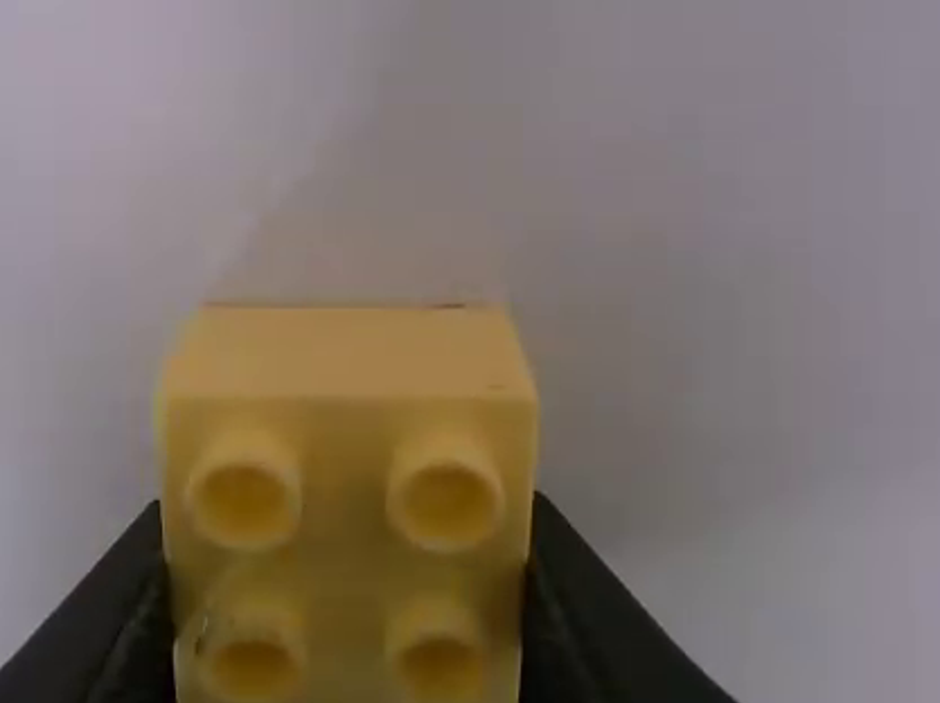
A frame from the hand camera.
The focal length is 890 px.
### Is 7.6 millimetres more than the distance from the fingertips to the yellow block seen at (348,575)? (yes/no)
No.

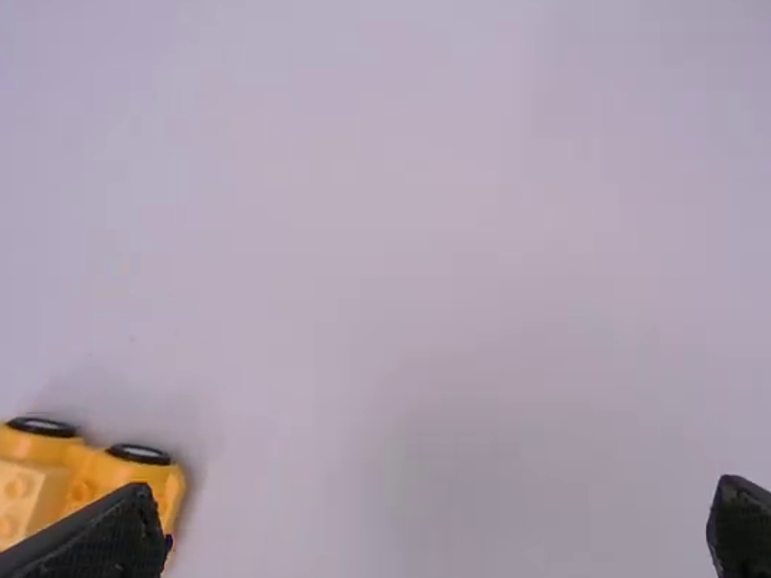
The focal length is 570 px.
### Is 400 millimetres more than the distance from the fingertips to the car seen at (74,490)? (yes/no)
Yes.

